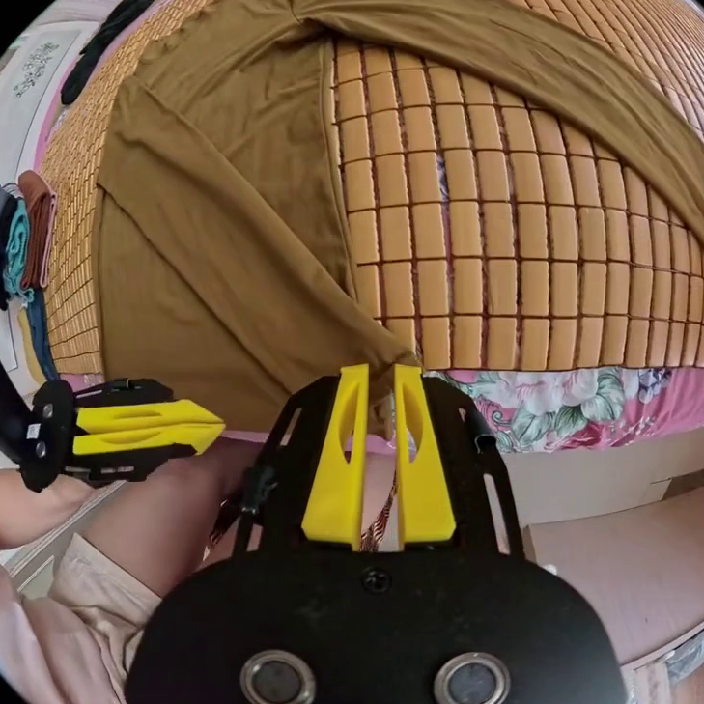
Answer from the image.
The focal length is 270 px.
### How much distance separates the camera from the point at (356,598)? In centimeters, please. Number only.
3.8

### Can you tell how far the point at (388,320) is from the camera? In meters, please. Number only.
0.199

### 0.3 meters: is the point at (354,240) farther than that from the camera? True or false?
False.

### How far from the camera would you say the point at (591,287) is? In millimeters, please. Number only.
145

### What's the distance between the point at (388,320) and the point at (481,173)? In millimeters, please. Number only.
129

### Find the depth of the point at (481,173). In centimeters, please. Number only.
15.3

